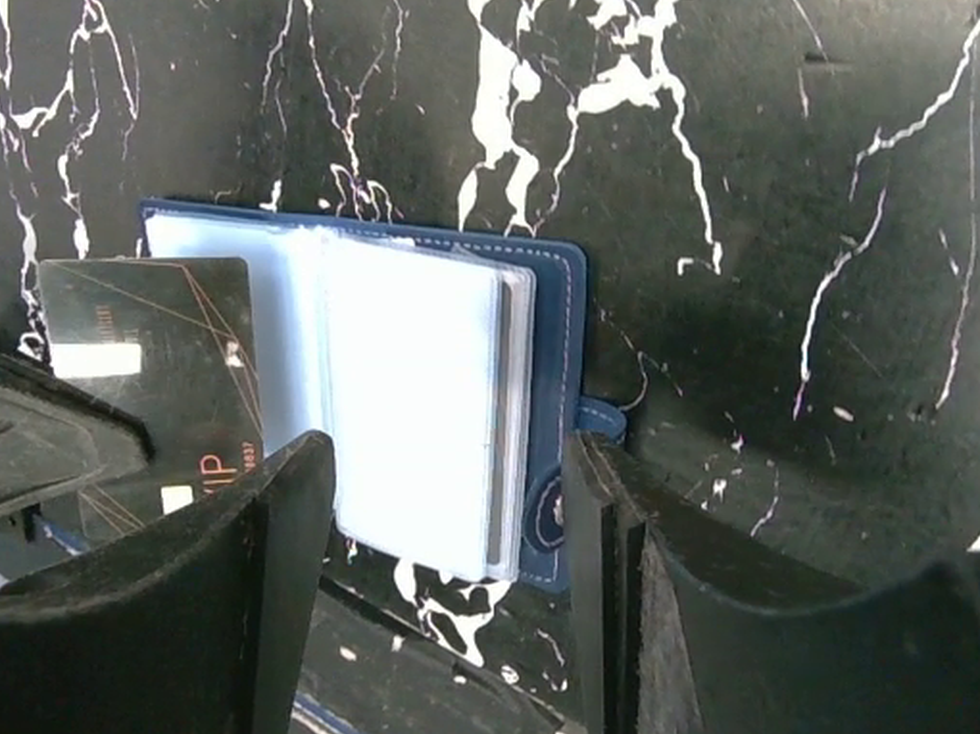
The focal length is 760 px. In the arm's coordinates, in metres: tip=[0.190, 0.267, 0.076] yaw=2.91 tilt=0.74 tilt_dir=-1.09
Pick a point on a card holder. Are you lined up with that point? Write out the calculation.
Card holder: pixel (181, 227)
Spot straight below the gripper: (563, 360)
Gap right in the picture: about -0.132 m
Gap up in the picture: about 0.023 m
Picture right, in the arm's axes = (cos(yaw), sin(yaw)) = (cos(2.91), sin(2.91)) = (-0.973, 0.230)
Picture up, in the arm's axes = (-sin(yaw), cos(yaw)) = (-0.230, -0.973)
Move = gap right * picture right + gap up * picture up = -0.132 * (-0.973, 0.230) + 0.023 * (-0.230, -0.973) = (0.123, -0.053) m
Target = tip + move = (0.190, 0.267) + (0.123, -0.053) = (0.313, 0.214) m
Length of the move = sqrt(0.123^2 + (-0.053)^2) = 0.134 m
Lined up (within 0.02 m)? 0.134 >= 0.02, so no
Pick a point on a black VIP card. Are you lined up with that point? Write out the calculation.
Black VIP card: pixel (150, 333)
Spot straight below the gripper: (563, 360)
Gap right in the picture: about -0.102 m
Gap up in the picture: about 0.003 m
Picture right, in the arm's axes = (cos(yaw), sin(yaw)) = (cos(2.91), sin(2.91)) = (-0.973, 0.230)
Picture up, in the arm's axes = (-sin(yaw), cos(yaw)) = (-0.230, -0.973)
Move = gap right * picture right + gap up * picture up = -0.102 * (-0.973, 0.230) + 0.003 * (-0.230, -0.973) = (0.099, -0.026) m
Target = tip + move = (0.190, 0.267) + (0.099, -0.026) = (0.289, 0.241) m
Length of the move = sqrt(0.099^2 + (-0.026)^2) = 0.102 m
Lined up (within 0.02 m)? 0.102 >= 0.02, so no
